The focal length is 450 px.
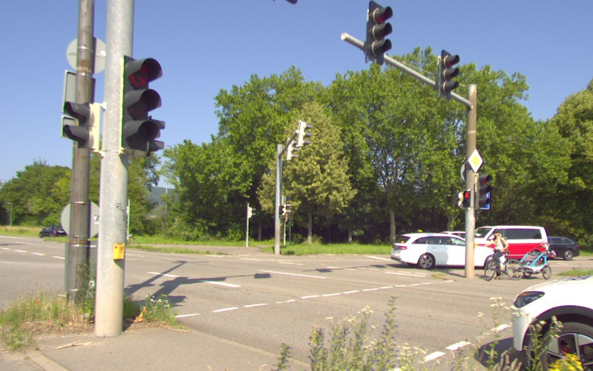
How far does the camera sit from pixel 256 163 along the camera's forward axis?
4414 cm

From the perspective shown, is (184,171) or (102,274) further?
(184,171)

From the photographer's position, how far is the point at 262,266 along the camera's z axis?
1930 centimetres

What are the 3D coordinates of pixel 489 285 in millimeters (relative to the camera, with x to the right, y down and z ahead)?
(6009, 3030, 13299)

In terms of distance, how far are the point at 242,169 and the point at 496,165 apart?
77.0ft

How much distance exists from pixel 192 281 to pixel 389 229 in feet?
140

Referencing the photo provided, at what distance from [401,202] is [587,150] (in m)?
20.1

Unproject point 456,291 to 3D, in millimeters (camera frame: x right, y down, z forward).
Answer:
(4260, 2714, 11382)

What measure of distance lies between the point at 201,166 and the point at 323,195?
19834mm

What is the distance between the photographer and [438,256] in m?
17.8

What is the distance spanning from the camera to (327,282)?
12518 mm

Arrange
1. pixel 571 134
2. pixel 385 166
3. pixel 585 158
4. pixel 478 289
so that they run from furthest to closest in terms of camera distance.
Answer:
1. pixel 385 166
2. pixel 571 134
3. pixel 585 158
4. pixel 478 289

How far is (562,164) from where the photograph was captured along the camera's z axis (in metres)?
34.7

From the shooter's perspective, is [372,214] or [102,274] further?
[372,214]

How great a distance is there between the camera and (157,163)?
77.9m

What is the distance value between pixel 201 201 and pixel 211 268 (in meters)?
28.5

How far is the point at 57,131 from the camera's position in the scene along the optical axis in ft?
22.7

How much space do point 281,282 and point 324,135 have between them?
62.4ft

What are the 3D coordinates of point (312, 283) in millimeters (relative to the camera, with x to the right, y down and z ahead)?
(460, 2693, 12501)

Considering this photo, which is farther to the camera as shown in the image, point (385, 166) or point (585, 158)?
point (385, 166)

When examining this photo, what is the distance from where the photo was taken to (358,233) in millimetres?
43362

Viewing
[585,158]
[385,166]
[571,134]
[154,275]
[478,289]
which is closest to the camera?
[478,289]

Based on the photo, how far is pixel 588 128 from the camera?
3526cm
